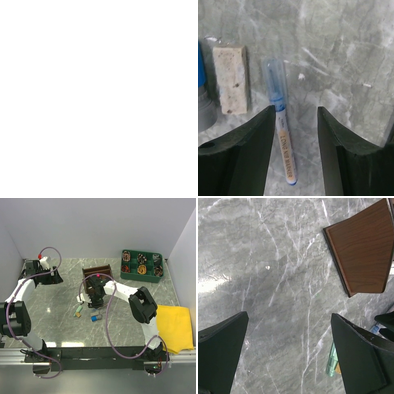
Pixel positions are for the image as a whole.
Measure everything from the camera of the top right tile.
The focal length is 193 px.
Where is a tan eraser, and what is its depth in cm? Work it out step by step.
Position in the image: (230, 84)
Opposite edges: (216, 81), (248, 77)
Size in pixels = sqrt((248 - 216)**2 + (81 - 77)**2) = 32 px
Real size ~ 2.3 cm
Distance = focal length * real size / size in pixels = 193 * 2.3 / 32 = 13.9 cm
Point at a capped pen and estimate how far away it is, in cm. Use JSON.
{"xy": [281, 136], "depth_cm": 16.7}
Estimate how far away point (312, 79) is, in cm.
15.6
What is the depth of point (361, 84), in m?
0.16
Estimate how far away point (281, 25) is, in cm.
13.7
